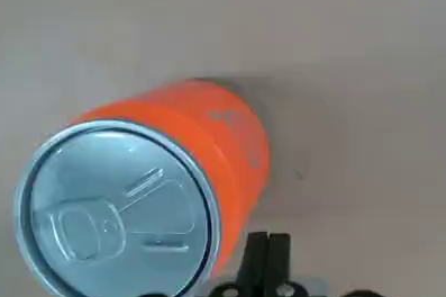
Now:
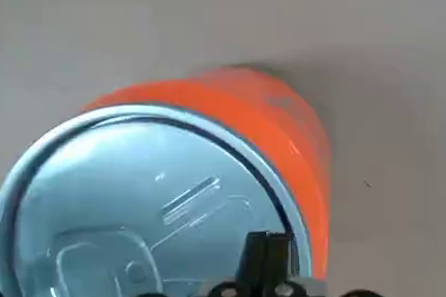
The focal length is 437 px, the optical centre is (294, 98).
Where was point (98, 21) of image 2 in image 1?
[90, 40]
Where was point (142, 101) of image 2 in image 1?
[113, 117]
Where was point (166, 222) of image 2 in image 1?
[129, 195]
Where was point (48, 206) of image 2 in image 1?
[54, 183]
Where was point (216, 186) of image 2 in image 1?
[160, 174]
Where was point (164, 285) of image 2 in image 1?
[127, 235]
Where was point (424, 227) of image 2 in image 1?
[339, 208]
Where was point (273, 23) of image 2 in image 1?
[226, 47]
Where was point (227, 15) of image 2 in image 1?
[191, 39]
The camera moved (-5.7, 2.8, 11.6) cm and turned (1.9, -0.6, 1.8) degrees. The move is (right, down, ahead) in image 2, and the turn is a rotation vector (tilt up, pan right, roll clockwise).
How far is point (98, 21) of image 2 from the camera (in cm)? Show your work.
Match in image 1: (90, 40)
Lens distortion: small
Corrected for the turn = (90, 40) rotated by (-1.9, 0.6, -1.8) degrees = (95, 61)
Parallax in y = 61 - 21 = 40 px
Pixels from centre = 61 - 98 = -37 px
Depth = (focal length * move down - pixels from centre * move ahead) / parallax = (437 * 2.8 - (-37) * 11.6) / 40 = (1223.6 - (-429.2)) / 40 = 1652.8 / 40 = 41.3 cm
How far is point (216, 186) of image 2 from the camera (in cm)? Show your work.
Match in image 1: (160, 174)
Lens distortion: small
Corrected for the turn = (160, 174) rotated by (-1.9, 0.6, -1.8) degrees = (167, 193)
Parallax in x = 167 - 216 = -49 px
Pixels from centre = 167 - 294 = -127 px
Depth = (focal length * move right - pixels from centre * move ahead) / parallax = (437 * (-5.7) - (-127) * 11.6) / (-49) = (-2490.9 - (-1473.2)) / (-49) = -1017.7 / (-49) = 20.8 cm
